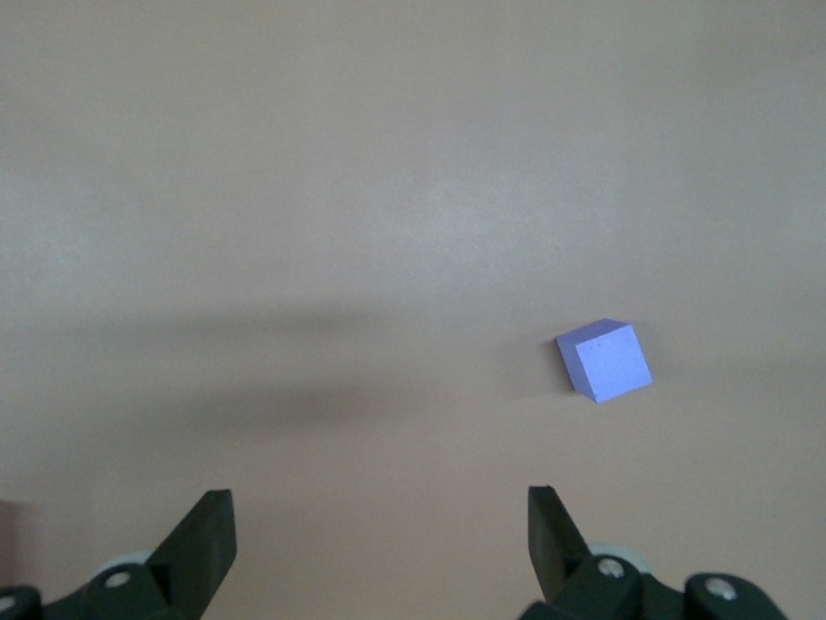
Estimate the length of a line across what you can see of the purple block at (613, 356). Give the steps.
Real size ≈ 7.1 cm
Edges: (570, 373), (640, 346)
Size in the image = √((640 - 570)² + (373 - 346)²) = 75 px
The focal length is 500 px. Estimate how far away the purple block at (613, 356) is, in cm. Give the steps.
Depth = focal length · real size / size in the image = 500 · 7.1 / 75 = 47.3 cm
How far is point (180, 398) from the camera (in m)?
0.515
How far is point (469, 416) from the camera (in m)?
0.531
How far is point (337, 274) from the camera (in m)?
0.512
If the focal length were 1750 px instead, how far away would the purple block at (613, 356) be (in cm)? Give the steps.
Depth = focal length · real size / size in the image = 1750 · 7.1 / 75 = 165.7 cm
